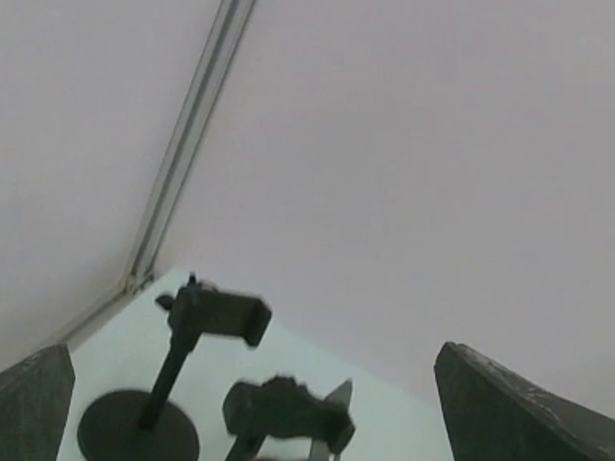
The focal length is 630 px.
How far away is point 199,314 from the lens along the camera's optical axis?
454 millimetres

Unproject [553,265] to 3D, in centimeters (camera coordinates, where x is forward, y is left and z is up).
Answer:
(73.9, -28.0, -4.2)

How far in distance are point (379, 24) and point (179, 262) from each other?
0.393 meters

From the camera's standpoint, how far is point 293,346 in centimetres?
80.5

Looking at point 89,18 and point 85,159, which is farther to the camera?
point 85,159

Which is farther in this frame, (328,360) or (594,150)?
(328,360)

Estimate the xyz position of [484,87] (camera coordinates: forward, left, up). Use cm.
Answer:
(69.8, -18.8, 15.2)

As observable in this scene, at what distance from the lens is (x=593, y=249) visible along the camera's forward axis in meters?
0.724

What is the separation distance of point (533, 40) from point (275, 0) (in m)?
0.280

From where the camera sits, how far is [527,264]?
744 mm

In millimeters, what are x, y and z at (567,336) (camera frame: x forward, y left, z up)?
(759, -307, -127)

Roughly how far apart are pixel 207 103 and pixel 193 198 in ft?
0.415

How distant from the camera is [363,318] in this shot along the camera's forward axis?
2.655ft

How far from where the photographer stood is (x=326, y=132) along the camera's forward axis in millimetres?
749

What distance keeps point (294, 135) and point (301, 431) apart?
17.81 inches

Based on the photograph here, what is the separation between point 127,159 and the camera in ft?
2.147

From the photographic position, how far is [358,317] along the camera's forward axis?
0.810m

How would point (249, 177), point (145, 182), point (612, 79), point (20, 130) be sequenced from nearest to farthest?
point (20, 130) < point (612, 79) < point (145, 182) < point (249, 177)

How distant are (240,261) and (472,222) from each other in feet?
0.967

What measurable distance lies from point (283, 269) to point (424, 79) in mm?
287

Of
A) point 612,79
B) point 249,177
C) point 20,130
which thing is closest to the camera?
point 20,130

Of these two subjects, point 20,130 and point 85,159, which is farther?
point 85,159

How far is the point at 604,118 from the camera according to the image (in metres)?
0.682
